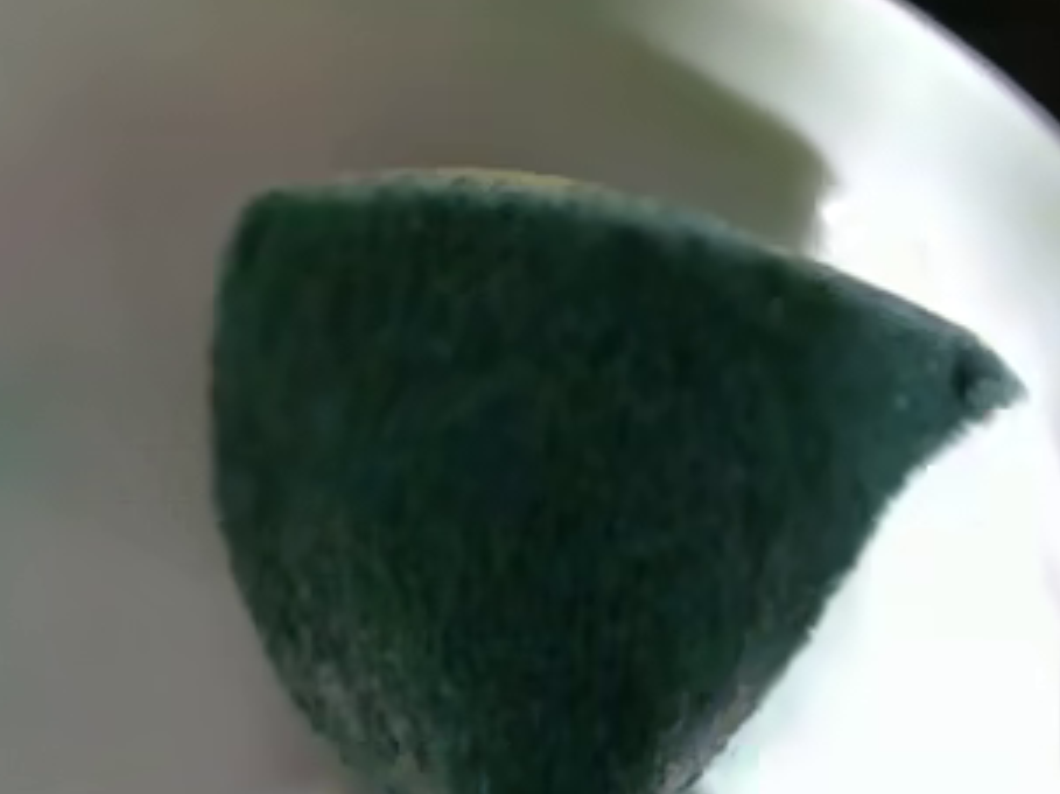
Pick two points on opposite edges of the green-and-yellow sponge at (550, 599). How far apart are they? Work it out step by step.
Real size ≈ 4.9 cm
Edges: (215, 369), (737, 727)
Size in the image = sqrt((737 - 215)^2 + (727 - 369)^2) = 633 px
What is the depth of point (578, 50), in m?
0.102
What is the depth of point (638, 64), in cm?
10.3
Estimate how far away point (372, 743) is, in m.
0.086
